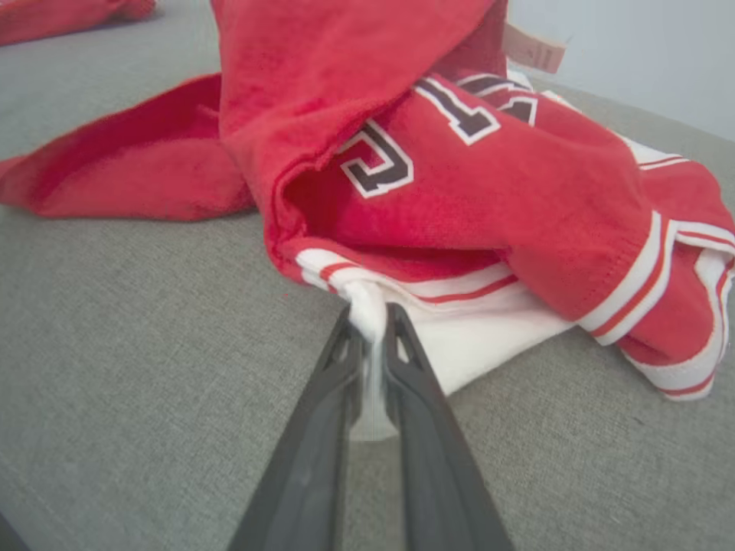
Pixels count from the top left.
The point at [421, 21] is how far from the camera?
127 mm
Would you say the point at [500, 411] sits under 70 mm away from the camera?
no
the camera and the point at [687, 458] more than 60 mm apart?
yes
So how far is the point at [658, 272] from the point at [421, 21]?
115 mm
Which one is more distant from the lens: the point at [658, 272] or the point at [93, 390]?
the point at [93, 390]
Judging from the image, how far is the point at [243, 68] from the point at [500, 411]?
153 mm
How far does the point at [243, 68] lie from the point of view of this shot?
129 mm
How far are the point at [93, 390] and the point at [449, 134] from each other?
163 mm
